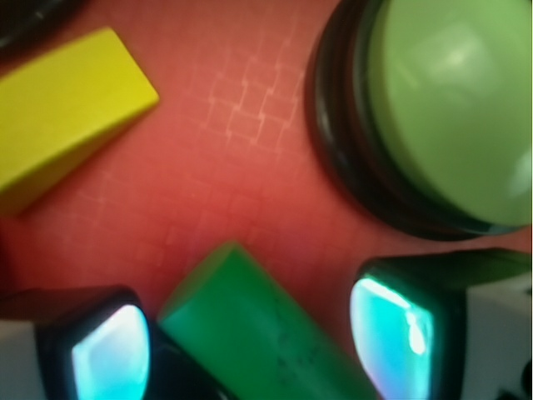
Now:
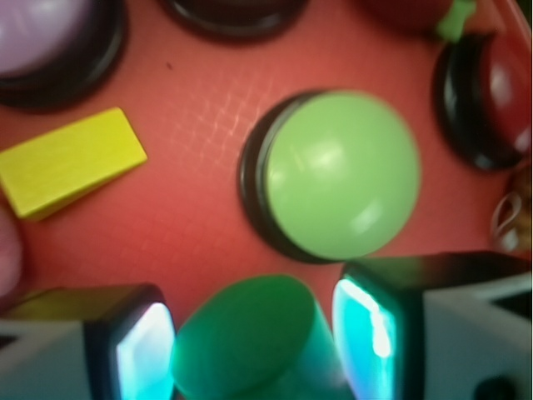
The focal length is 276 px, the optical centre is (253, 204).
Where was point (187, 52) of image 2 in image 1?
out of view
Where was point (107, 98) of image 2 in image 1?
[91, 20]
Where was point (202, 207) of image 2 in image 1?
[254, 166]
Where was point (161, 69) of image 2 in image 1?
out of view
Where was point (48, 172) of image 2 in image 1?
[7, 131]
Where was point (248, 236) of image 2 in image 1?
[333, 206]
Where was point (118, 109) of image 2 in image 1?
[109, 29]
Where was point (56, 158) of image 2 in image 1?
[18, 109]
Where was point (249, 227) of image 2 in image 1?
[333, 191]
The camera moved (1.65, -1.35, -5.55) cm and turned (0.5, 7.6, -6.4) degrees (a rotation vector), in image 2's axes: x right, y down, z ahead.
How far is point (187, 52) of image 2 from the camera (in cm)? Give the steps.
In image 1: out of view, so can't triangulate
Depth by eye ≈ 13.5 cm
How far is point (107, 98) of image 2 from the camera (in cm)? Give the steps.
In image 1: (91, 20)
Lens distortion: too large to triangulate
Depth by eye ≈ 13.1 cm
